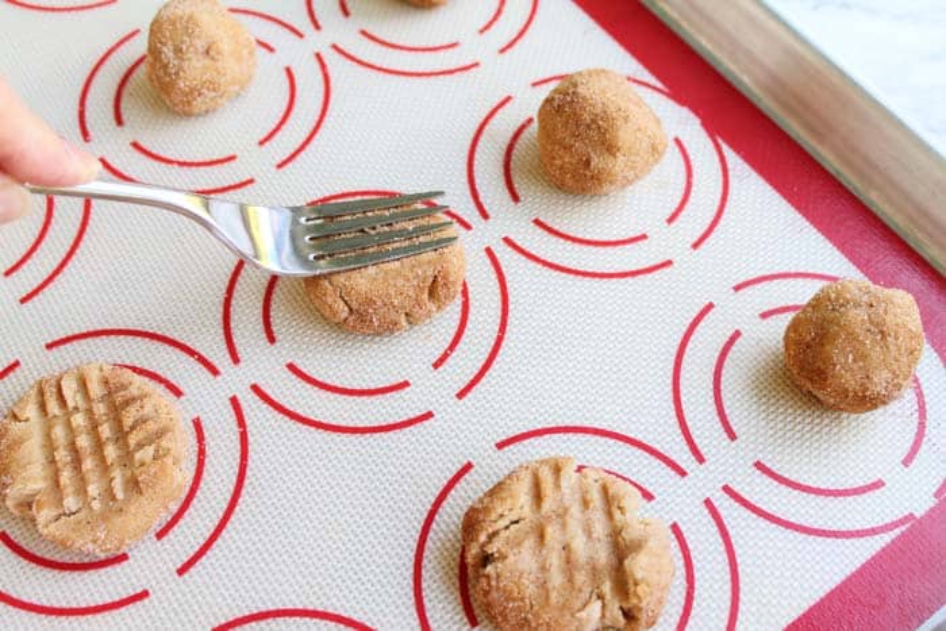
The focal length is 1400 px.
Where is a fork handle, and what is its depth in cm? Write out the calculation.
Pixel: (135, 196)
Edges: (27, 184), (207, 206)
Apparent size = sqrt((207 - 27)**2 + (206 - 184)**2) = 181 px
Real size ~ 5.7 cm
Distance = focal length * real size / apparent size = 1400 * 5.7 / 181 = 44.1 cm
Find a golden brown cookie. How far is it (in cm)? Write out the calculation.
Pixel: (392, 288)
Edges: (319, 312), (465, 264)
Apparent size = sqrt((465 - 319)**2 + (312 - 264)**2) = 154 px
Real size ~ 5.1 cm
Distance = focal length * real size / apparent size = 1400 * 5.1 / 154 = 46.4 cm
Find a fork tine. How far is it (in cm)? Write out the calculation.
Pixel: (380, 256)
Edges: (315, 268), (456, 239)
Apparent size = sqrt((456 - 315)**2 + (268 - 239)**2) = 144 px
Real size ~ 4.7 cm
Distance = focal length * real size / apparent size = 1400 * 4.7 / 144 = 45.7 cm
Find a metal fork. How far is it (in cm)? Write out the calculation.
Pixel: (291, 224)
Edges: (27, 188), (453, 241)
Apparent size = sqrt((453 - 27)**2 + (241 - 188)**2) = 429 px
Real size ~ 14.2 cm
Distance = focal length * real size / apparent size = 1400 * 14.2 / 429 = 46.3 cm
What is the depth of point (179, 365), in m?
0.462
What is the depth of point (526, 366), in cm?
46.7
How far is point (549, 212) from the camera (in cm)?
49.4
